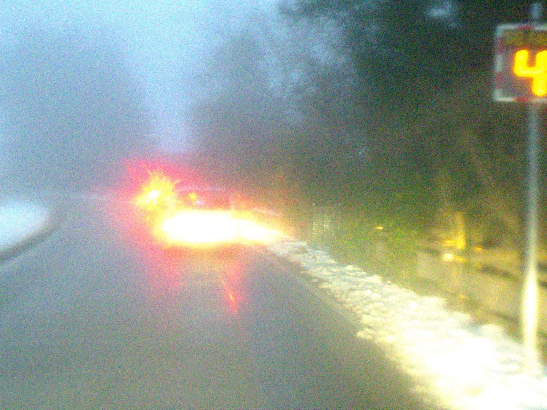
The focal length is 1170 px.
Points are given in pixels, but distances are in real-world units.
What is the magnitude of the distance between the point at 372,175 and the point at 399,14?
7.32 m

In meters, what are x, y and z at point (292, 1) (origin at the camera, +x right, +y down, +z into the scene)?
(0.28, -3.03, 17.53)

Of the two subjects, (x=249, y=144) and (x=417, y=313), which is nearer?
(x=417, y=313)

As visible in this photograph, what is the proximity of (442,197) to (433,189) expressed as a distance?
36 centimetres

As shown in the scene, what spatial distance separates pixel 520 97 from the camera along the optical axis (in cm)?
833

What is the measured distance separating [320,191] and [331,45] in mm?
6092

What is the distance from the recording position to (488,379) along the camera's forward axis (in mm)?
8745

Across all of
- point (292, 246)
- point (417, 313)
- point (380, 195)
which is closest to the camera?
point (417, 313)

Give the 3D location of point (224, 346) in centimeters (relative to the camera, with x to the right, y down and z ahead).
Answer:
(-47, 133, 1112)

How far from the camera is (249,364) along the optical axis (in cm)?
1006

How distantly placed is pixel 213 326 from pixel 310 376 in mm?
3444

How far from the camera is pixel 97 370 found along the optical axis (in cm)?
961

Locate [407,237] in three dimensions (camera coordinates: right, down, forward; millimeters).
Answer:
(1885, 452, 16441)

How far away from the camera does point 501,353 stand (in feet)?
31.8

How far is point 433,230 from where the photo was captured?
15466 millimetres

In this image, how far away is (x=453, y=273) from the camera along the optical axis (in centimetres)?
1420

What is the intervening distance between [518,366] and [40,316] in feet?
18.9

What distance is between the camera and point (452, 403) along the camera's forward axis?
8.21 m

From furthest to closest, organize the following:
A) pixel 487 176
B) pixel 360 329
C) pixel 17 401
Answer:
pixel 360 329 > pixel 487 176 > pixel 17 401

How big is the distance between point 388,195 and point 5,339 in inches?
351

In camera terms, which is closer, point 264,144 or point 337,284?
point 337,284

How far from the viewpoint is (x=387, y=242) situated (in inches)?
735

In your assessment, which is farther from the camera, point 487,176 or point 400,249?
point 400,249
